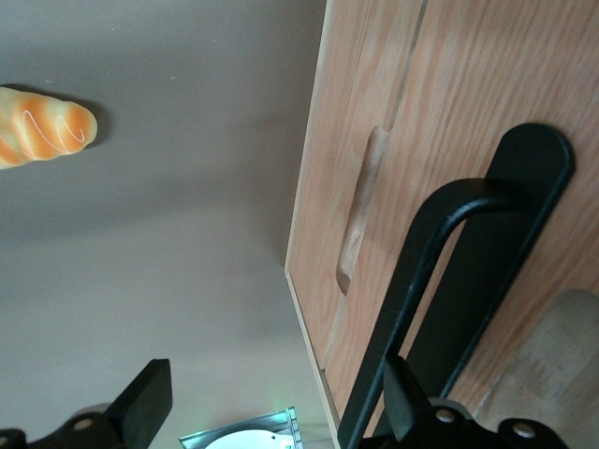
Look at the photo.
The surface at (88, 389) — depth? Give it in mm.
496
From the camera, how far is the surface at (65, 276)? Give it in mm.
397
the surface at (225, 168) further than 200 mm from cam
yes
